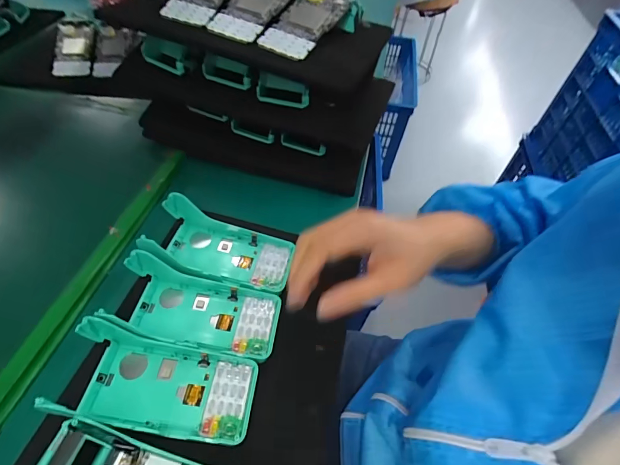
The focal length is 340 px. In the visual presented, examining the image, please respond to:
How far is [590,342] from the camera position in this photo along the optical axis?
0.228 metres

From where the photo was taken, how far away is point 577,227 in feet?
0.821

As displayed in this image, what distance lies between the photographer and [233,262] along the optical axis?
423 mm

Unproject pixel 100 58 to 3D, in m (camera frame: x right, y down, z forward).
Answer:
(-0.407, -0.337, 0.643)

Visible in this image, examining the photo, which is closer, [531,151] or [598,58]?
[598,58]

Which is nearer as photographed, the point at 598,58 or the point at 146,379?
the point at 146,379

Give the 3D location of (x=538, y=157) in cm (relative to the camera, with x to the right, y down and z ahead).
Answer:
(76.8, -25.5, 121.3)

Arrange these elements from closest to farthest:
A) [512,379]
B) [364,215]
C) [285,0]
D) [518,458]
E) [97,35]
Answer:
[518,458]
[512,379]
[364,215]
[285,0]
[97,35]

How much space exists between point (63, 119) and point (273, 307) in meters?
0.593

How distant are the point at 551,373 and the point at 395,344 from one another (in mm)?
292

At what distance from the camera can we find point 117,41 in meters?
0.646

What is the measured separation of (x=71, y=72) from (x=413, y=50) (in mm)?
1920

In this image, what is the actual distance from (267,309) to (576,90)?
1240 millimetres

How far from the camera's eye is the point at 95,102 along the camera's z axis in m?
0.606

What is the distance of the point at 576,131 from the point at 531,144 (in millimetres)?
240

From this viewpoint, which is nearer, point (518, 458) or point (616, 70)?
point (518, 458)

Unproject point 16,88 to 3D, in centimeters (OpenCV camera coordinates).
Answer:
(-54.4, -26.7, 60.7)

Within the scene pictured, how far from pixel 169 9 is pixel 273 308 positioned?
1.291 feet

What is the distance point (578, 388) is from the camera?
0.720 ft

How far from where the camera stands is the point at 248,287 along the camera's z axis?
1.270ft

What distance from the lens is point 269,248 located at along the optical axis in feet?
1.437

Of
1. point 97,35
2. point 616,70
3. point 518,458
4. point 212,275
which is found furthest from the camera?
point 616,70

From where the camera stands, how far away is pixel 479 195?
36.3cm
